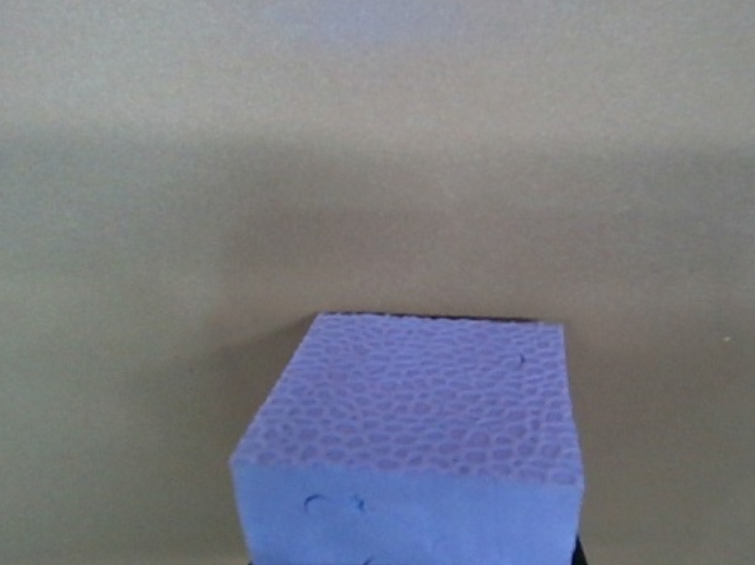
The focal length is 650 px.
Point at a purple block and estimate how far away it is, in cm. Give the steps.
Pixel: (408, 463)
Edge pixels: (238, 507), (577, 522)
Size in pixels = √((577 - 238)² + (522 - 507)²) = 339 px
True size ≈ 5.5 cm
Distance = focal length · true size / size in pixels = 650 · 5.5 / 339 = 10.5 cm
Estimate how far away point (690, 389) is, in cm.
18.9
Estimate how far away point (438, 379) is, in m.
0.127
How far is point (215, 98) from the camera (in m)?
0.144
